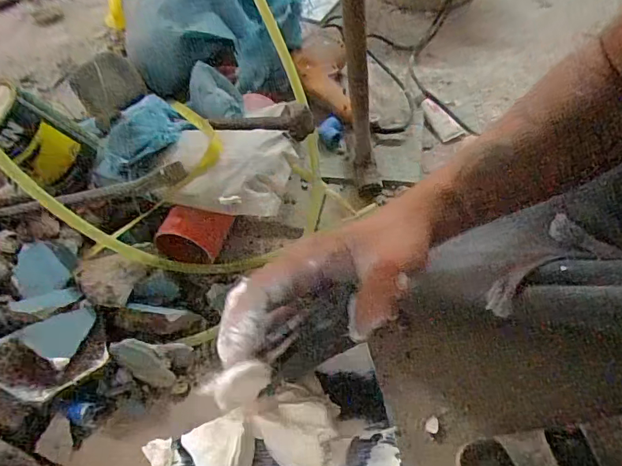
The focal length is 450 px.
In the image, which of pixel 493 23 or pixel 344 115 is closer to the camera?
pixel 344 115

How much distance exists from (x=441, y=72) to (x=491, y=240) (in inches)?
21.24

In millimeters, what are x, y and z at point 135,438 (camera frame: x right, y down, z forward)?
(-193, 226, 495)

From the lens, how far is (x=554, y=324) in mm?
452

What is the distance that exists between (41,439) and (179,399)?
0.462 feet

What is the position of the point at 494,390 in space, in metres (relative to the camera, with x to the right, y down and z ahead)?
(0.196, 0.168, 0.481)

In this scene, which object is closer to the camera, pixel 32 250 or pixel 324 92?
pixel 32 250

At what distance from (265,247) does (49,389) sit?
0.295 metres

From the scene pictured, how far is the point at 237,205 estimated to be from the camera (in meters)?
0.497

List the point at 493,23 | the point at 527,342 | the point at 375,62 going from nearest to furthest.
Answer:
the point at 527,342 < the point at 375,62 < the point at 493,23

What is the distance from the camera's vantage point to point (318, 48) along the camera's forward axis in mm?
786

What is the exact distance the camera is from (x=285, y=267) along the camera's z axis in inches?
24.15

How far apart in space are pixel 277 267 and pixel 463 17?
697mm

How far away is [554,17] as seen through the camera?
97.1 cm

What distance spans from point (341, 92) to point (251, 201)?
358 mm

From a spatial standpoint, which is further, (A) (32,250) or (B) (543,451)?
(A) (32,250)

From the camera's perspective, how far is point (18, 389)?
0.463 metres

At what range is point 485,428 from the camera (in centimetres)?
47.0

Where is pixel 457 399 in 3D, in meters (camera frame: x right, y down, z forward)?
(0.159, 0.180, 0.489)

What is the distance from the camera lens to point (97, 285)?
0.502m

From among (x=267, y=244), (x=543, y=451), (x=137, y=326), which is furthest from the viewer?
(x=267, y=244)

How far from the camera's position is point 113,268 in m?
0.522

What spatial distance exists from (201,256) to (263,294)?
0.369 m
